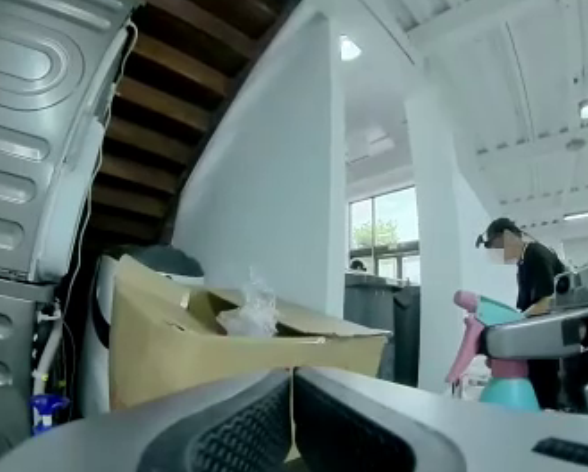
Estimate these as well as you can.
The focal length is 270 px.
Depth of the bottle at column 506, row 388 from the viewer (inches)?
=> 6.4in
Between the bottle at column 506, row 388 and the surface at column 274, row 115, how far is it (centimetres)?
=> 154.4cm
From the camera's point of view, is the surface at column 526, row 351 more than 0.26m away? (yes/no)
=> no
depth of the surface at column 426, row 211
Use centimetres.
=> 156.5cm
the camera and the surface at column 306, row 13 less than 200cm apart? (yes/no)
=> yes
